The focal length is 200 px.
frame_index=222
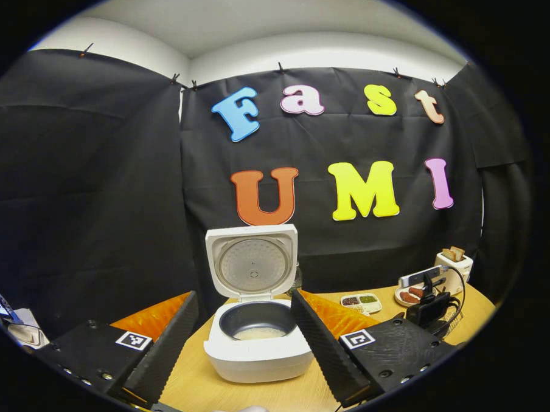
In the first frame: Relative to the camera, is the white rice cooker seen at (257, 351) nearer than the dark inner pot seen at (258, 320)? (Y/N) Y.
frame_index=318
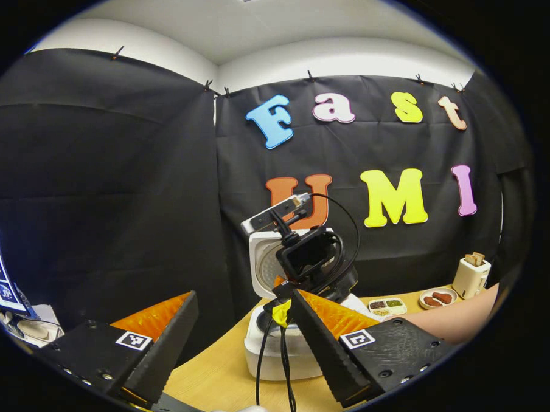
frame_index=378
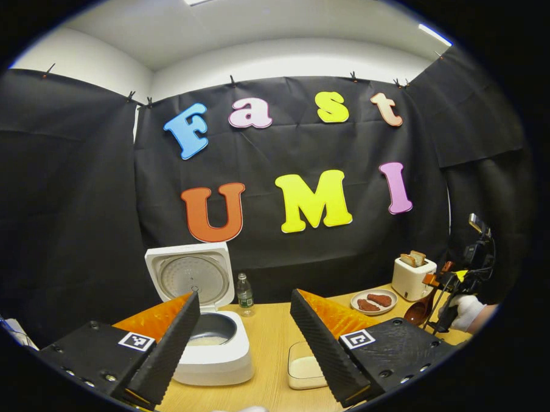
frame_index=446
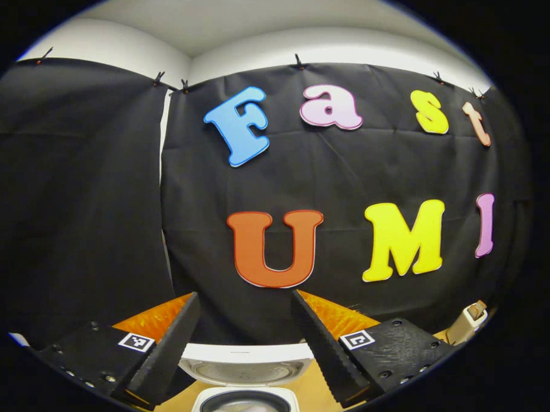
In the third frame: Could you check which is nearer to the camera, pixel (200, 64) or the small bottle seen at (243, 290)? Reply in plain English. Comparing pixel (200, 64) with the small bottle seen at (243, 290), the nearer to the camera is the small bottle seen at (243, 290).
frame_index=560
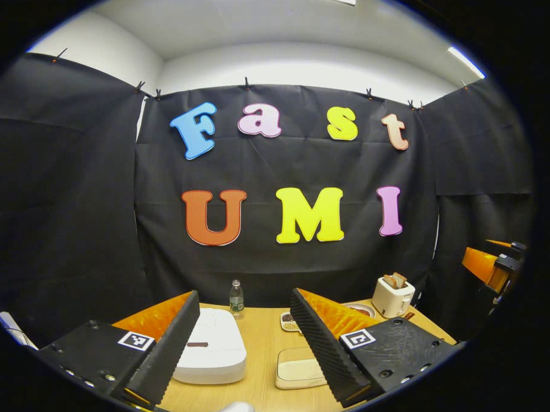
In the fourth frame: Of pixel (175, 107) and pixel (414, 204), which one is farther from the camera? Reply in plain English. Between pixel (175, 107) and pixel (414, 204), the one that lies farther from the camera is pixel (175, 107).
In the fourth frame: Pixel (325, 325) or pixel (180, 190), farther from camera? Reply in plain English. Between pixel (325, 325) and pixel (180, 190), the more distant from the lens is pixel (180, 190).
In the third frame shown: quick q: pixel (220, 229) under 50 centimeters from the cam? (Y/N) N.
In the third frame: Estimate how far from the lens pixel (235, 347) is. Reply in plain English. Looking through the camera, pixel (235, 347) is about 27.9 centimeters away.
